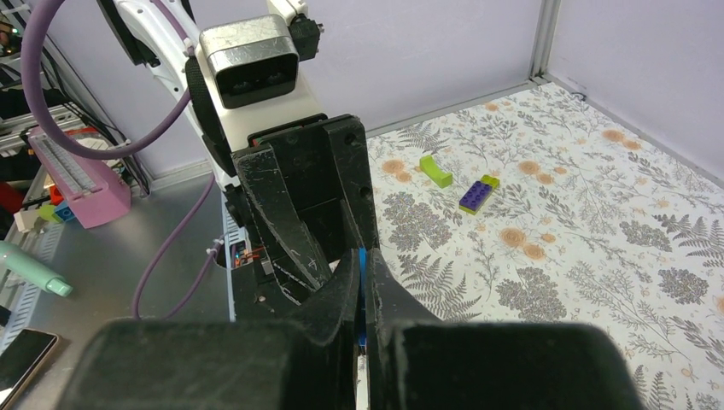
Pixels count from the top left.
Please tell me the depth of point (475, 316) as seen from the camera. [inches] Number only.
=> 20.5
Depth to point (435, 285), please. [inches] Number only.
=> 22.2
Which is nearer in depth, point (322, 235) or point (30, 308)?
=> point (322, 235)
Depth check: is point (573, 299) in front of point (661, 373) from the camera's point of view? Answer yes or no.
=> no
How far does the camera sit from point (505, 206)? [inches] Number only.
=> 25.8
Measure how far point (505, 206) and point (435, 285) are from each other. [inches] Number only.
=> 8.2
